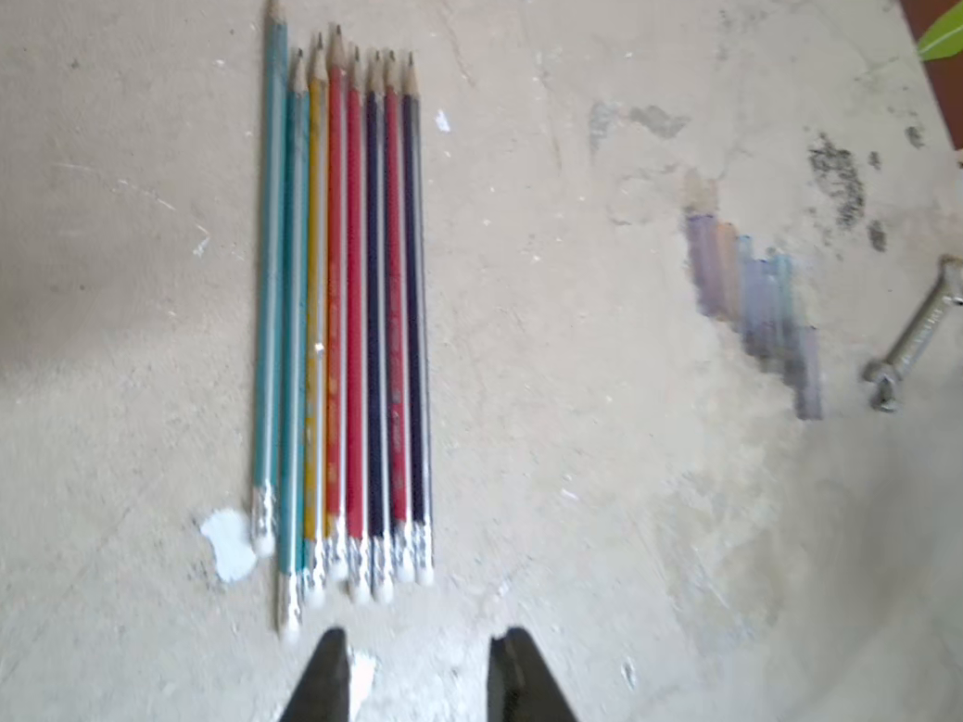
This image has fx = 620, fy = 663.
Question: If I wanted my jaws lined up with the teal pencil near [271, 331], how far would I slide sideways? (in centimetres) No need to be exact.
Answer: Roughly 5 cm to the left for the teal pencil near [271, 331].

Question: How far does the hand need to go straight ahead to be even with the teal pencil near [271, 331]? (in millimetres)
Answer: The teal pencil near [271, 331] is 121 mm ahead.

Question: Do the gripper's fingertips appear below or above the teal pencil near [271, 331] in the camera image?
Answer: The gripper's fingertips appear below the teal pencil near [271, 331] in the camera image.

